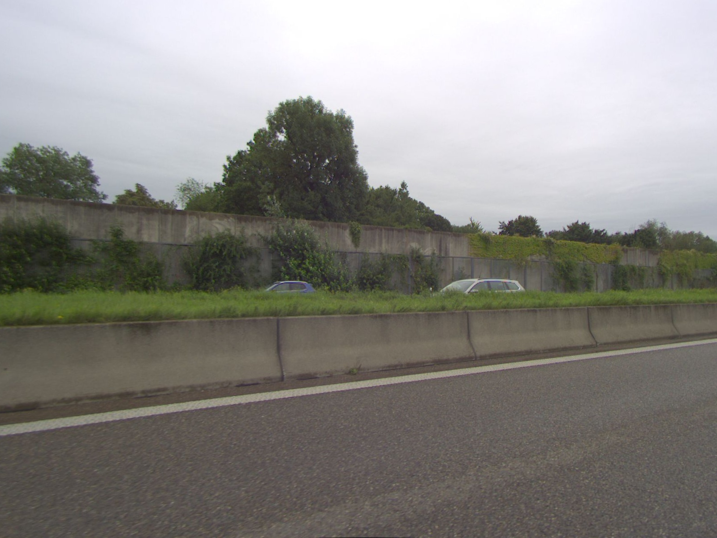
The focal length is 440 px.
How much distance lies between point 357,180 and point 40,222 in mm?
25459

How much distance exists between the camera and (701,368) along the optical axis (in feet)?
23.4

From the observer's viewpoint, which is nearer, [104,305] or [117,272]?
[104,305]

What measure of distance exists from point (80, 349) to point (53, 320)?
0.43 meters

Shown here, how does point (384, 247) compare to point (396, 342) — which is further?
point (384, 247)

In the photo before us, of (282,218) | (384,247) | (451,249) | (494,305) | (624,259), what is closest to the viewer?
(494,305)

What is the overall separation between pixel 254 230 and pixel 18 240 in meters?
13.7

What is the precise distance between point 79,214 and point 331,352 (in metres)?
27.0

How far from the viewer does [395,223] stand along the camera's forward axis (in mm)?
43256

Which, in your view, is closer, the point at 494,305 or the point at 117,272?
the point at 494,305

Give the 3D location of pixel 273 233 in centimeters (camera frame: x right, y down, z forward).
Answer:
(-640, -252, 3324)

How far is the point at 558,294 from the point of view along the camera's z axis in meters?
11.6

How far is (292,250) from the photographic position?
33.0 meters

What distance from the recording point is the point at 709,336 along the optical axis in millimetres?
10745

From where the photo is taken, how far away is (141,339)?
5.32m

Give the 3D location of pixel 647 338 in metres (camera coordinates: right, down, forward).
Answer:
(6.85, 1.57, 10.29)

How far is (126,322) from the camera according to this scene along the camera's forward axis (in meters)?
5.25

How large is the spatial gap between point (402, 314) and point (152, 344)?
145 inches

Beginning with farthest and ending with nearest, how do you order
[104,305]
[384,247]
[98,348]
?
[384,247] → [104,305] → [98,348]

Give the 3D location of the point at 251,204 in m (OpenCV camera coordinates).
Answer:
(-12.33, -7.10, 51.18)

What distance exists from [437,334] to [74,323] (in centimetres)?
518

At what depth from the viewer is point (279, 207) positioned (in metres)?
37.9

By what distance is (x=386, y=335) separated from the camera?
703 cm
